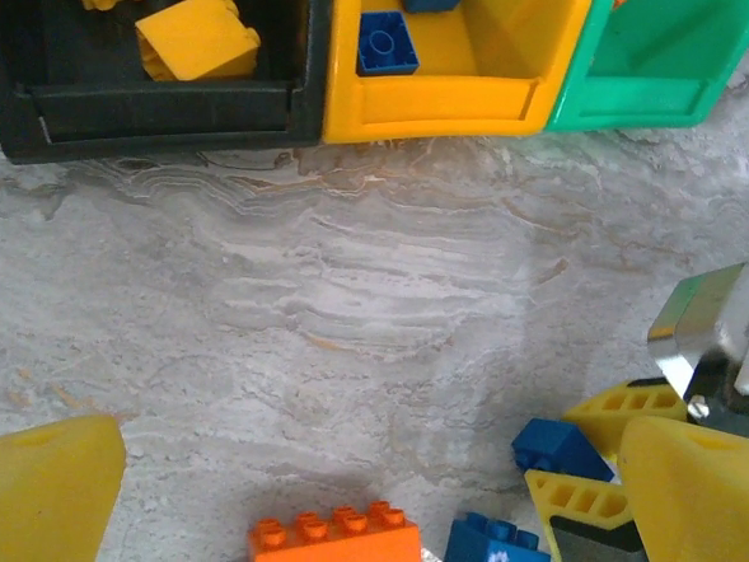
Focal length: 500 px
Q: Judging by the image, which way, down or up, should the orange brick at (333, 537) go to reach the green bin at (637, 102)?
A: Up
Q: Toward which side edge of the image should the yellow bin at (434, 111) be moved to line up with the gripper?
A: Left
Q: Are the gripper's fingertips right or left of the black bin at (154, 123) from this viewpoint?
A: Right
